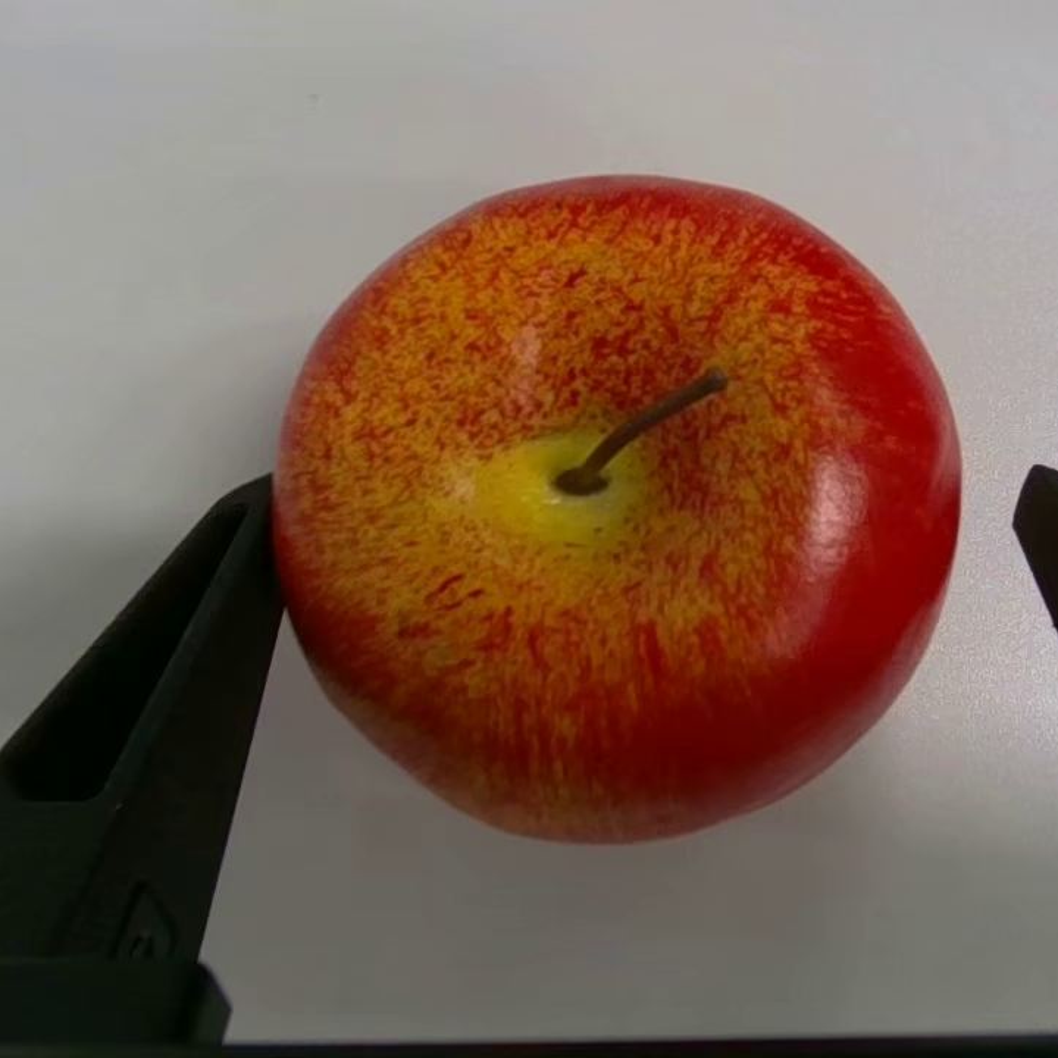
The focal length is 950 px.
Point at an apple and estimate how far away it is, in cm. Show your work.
Pixel: (616, 479)
Edges: (275, 509), (958, 509)
Size in pixels = 958 - 275 = 683 px
True size ≈ 7.1 cm
Depth = focal length × true size / size in pixels = 950 × 7.1 / 683 = 9.9 cm
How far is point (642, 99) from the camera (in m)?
0.174
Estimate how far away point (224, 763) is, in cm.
9.3
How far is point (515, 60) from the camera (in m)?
0.178
